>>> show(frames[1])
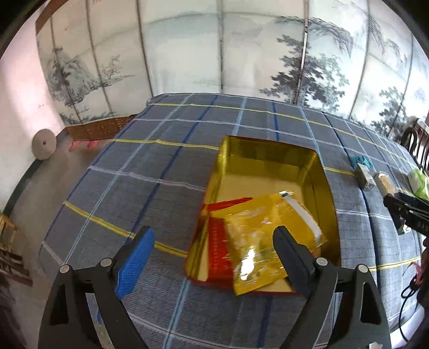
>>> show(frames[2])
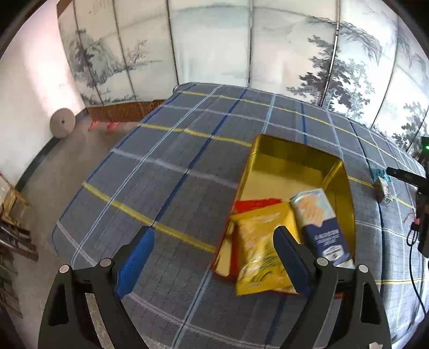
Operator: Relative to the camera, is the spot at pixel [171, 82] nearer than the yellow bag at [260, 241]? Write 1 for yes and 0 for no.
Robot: 0
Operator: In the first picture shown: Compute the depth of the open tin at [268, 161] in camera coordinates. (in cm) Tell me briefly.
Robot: The depth of the open tin at [268, 161] is 29.9 cm.
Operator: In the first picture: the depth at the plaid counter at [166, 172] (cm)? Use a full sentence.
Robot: The distance between the lens and the plaid counter at [166, 172] is 29.8 cm.
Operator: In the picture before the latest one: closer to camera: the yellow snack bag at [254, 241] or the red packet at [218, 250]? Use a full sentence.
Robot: Looking at the yellow snack bag at [254, 241] and the red packet at [218, 250], the camera sits closer to the yellow snack bag.
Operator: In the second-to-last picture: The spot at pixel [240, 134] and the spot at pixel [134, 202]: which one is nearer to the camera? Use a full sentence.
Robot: Between the spot at pixel [240, 134] and the spot at pixel [134, 202], the lens is nearest to the spot at pixel [134, 202].
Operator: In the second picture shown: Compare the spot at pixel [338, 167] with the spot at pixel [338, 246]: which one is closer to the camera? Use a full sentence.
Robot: Measured from the camera, the closer of the spot at pixel [338, 167] and the spot at pixel [338, 246] is the spot at pixel [338, 246].
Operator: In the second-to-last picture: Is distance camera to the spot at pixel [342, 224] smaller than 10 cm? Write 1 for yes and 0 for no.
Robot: 0
